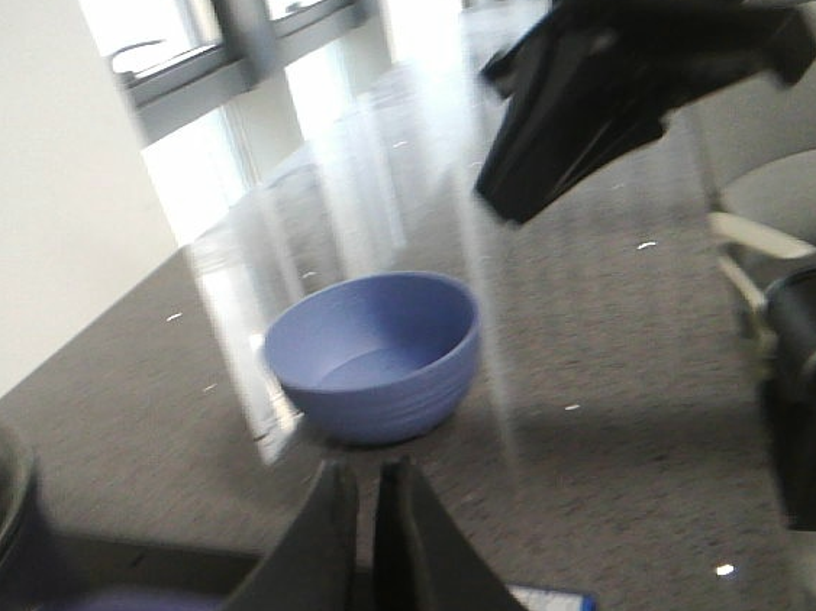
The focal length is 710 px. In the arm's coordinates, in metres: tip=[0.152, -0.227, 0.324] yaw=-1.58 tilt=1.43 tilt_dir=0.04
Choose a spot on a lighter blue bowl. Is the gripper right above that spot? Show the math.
Lighter blue bowl: at (373, 355)
Where the gripper would land: below the picture
Offset right in the picture ≈ -0.042 m
Offset up in the picture ≈ 0.347 m
Picture right, in the arm's axes = (cos(yaw), sin(yaw)) = (cos(-1.58), sin(-1.58)) = (-0.009, -1.000)
Picture up, in the arm's axes = (-sin(yaw), cos(yaw)) = (1.000, -0.009)
Move = offset right × picture right + offset up × picture up = -0.042 × (-0.009, -1.000) + 0.347 × (1.000, -0.009) = (0.347, 0.039) m
Target = tip + move = (0.152, -0.227) + (0.347, 0.039) = (0.499, -0.188) m
Distance to move = √(0.347² + 0.039²) = 0.349 m
Lined up (within 0.02 m)? 0.349 ≥ 0.02, so no
